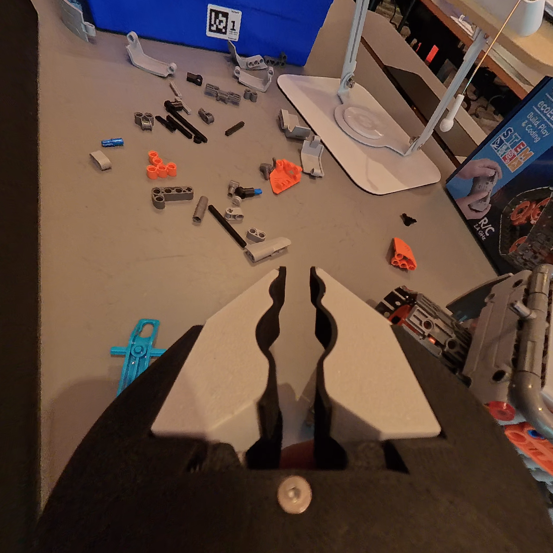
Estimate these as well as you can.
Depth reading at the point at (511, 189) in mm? 306 mm.
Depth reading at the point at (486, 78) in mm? 1596 mm.
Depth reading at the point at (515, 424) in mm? 100 mm.
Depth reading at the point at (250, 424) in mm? 67 mm.
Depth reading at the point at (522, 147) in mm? 298 mm.
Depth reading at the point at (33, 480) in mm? 129 mm.
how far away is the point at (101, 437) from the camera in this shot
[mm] 62 mm.
